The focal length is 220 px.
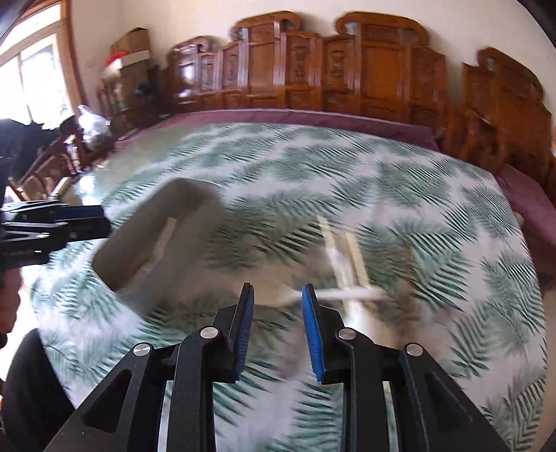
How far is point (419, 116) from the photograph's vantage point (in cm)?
88.4

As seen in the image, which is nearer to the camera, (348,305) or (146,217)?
(348,305)

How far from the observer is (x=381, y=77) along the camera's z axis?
2.894 ft

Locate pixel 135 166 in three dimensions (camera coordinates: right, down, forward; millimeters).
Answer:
(-438, -190, 574)

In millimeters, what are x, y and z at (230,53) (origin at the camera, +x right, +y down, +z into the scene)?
(-318, -1171, 1163)

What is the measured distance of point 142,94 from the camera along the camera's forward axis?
132.4cm

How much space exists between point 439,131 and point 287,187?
3.070 ft

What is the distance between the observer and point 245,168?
1.480 ft

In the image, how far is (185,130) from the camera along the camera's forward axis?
2.418 feet

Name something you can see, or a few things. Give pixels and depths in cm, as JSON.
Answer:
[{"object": "tray", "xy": [162, 237], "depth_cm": 32.2}]

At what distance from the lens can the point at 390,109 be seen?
3.106ft

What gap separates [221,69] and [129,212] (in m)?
1.370

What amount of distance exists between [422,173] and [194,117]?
142.1cm

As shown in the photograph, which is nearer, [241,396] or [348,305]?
[241,396]

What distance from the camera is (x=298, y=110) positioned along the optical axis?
112.5cm

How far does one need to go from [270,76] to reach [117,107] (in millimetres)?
1353

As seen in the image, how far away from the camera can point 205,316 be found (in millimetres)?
224

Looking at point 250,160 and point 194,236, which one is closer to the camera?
point 194,236
